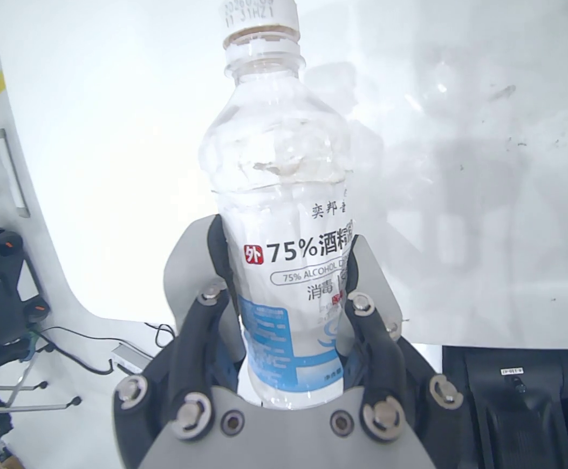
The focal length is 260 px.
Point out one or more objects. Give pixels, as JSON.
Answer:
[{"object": "clear bottle", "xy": [278, 168]}]

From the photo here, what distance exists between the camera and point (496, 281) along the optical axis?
144 millimetres

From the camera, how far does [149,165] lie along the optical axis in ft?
0.708

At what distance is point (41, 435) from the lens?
230.0 cm

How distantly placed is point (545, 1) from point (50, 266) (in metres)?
1.989

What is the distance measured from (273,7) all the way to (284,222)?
76 mm

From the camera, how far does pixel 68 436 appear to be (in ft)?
6.633

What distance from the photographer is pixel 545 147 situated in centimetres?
12.0

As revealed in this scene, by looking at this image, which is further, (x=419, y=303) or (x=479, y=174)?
(x=419, y=303)

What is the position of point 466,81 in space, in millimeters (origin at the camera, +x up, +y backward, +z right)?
(79, -126, 94)

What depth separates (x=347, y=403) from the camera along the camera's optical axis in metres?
0.060

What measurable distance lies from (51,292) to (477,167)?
2.057 meters

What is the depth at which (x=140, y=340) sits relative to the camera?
1284 mm

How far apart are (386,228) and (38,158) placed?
36.0 cm

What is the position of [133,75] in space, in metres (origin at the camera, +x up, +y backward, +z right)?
(0.124, -0.199, -0.118)

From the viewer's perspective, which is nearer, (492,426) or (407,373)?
(407,373)

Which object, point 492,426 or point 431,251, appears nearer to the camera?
point 431,251

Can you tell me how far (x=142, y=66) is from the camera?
0.194m
